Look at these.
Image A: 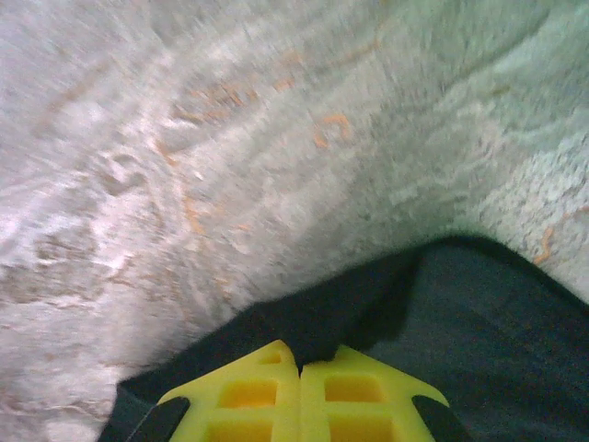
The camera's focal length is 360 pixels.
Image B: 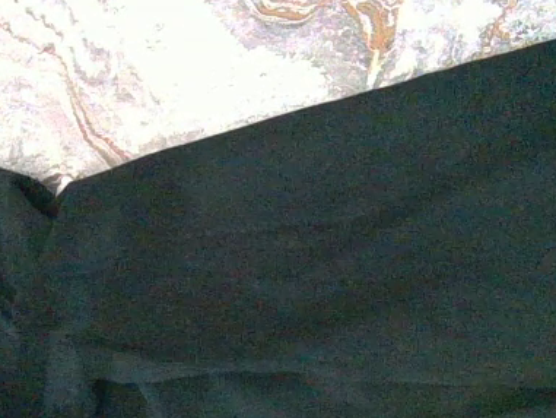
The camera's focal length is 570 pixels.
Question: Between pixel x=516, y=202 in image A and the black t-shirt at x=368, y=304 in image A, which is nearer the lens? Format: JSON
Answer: {"answer": "pixel x=516, y=202 in image A"}

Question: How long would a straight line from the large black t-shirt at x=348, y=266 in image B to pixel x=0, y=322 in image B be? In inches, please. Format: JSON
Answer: {"answer_in": 9}

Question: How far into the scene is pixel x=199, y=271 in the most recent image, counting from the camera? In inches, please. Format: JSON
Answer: {"answer_in": 11}

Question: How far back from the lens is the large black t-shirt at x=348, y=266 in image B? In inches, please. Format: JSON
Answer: {"answer_in": 10}

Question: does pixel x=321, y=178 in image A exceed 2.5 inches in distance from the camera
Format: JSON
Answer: {"answer": true}

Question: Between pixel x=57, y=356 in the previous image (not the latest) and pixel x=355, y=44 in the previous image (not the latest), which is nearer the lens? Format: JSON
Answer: {"answer": "pixel x=355, y=44 in the previous image (not the latest)"}

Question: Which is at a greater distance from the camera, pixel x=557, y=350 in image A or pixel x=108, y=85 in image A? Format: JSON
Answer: {"answer": "pixel x=108, y=85 in image A"}

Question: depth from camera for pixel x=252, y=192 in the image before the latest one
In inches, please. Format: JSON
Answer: {"answer_in": 6}

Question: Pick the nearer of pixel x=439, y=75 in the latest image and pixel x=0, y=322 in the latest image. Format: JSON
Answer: {"answer": "pixel x=439, y=75 in the latest image"}

